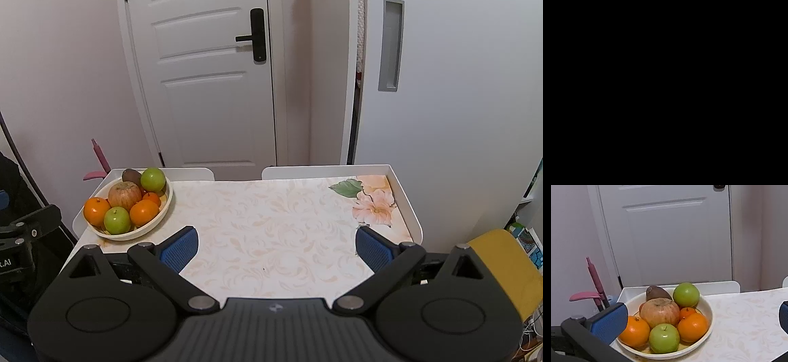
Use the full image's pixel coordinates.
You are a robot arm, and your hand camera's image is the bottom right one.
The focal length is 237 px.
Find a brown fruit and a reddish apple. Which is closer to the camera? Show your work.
Brown fruit: pixel (657, 292), depth ≈ 47.1 cm
Reddish apple: pixel (660, 312), depth ≈ 40.3 cm
Depths: 40.3 < 47.1
Closer to the camera: reddish apple
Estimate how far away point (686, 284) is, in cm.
47.9
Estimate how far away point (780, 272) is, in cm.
110.3
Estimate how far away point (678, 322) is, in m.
0.42
